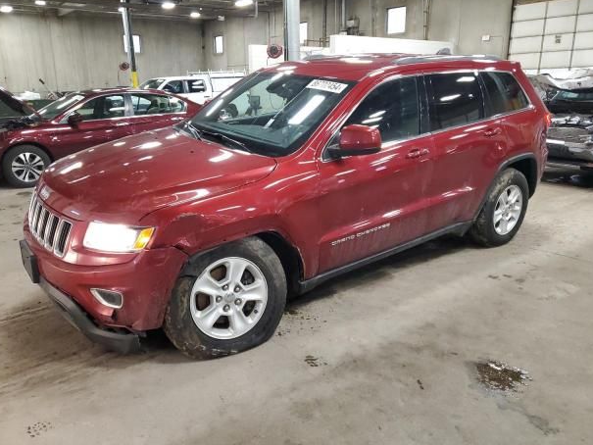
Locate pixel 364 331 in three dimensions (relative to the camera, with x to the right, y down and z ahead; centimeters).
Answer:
(44, 71, 310)

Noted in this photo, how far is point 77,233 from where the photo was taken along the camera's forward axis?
241 cm

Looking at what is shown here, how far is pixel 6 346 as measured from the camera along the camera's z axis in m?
2.92

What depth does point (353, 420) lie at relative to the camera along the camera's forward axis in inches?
90.9

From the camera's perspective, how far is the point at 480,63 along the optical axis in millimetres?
4057

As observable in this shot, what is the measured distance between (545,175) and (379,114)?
597cm

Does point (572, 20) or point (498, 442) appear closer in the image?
point (498, 442)

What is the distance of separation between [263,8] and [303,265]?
942 inches

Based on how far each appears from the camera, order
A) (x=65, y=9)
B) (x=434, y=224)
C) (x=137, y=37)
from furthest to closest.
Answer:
1. (x=137, y=37)
2. (x=65, y=9)
3. (x=434, y=224)

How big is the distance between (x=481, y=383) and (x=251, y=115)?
2.35 meters

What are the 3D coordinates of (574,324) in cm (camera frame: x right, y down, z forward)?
(187, 69, 322)

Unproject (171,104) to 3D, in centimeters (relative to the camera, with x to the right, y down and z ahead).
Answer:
(-215, -203, 817)

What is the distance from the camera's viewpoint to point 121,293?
92.8 inches

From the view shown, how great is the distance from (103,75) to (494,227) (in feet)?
84.6

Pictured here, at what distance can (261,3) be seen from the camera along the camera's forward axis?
2323 cm

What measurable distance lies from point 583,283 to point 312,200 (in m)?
2.49

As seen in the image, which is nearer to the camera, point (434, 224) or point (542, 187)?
point (434, 224)

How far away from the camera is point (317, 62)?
370 centimetres

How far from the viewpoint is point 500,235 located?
14.8 ft

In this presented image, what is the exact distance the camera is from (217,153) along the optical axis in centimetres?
293

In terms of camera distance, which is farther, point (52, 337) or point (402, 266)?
point (402, 266)

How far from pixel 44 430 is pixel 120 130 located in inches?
241

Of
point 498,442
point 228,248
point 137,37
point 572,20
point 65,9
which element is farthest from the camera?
point 137,37
